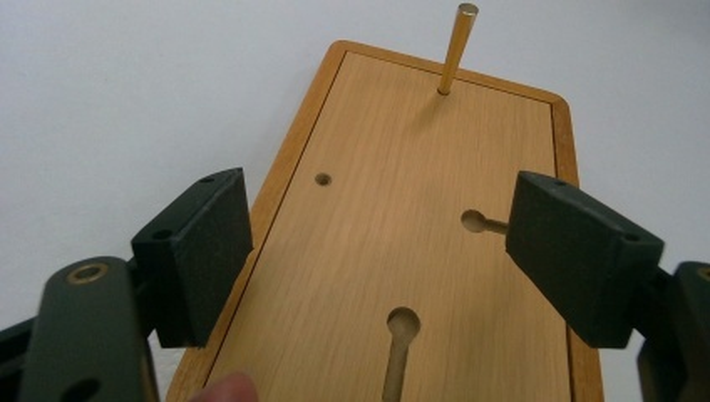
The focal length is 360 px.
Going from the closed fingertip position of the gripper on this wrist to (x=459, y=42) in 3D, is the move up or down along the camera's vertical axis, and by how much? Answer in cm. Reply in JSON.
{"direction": "up", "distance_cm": 5.9}

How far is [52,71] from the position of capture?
0.579 ft

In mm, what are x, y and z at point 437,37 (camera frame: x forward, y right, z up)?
(229, 52, 103)

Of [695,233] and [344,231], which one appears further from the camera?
[695,233]

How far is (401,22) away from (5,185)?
0.218m

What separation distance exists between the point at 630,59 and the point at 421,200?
8.44 inches

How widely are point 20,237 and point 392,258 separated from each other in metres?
0.135

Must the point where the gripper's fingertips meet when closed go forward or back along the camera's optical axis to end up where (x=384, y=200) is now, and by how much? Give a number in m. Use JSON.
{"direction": "forward", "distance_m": 0.026}

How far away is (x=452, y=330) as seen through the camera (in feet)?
0.367

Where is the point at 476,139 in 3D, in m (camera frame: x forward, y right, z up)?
(0.155, 0.052, 0.026)

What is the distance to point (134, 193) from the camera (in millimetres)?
147

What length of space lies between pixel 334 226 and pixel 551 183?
68 mm

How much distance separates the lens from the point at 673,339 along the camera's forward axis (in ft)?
0.201

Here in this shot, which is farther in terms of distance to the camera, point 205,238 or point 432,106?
point 432,106

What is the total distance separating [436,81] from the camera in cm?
17.2

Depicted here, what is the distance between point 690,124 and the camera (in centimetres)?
21.3

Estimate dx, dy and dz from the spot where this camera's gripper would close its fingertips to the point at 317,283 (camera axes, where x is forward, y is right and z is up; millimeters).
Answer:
(7, -17, -31)

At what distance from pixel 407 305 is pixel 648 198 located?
14.8 cm

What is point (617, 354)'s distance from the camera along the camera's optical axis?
13.1 centimetres

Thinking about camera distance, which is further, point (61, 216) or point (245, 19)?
point (245, 19)

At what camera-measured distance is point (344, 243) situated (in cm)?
12.3

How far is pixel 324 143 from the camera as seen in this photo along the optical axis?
145 millimetres

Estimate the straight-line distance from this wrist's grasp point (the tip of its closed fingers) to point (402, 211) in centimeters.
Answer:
2.9

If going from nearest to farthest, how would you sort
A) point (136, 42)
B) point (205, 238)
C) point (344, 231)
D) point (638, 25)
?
point (205, 238)
point (344, 231)
point (136, 42)
point (638, 25)

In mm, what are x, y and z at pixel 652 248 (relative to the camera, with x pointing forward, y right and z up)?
(66, 55, -9)

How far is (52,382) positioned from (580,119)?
0.784 feet

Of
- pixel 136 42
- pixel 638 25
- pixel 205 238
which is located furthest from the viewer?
pixel 638 25
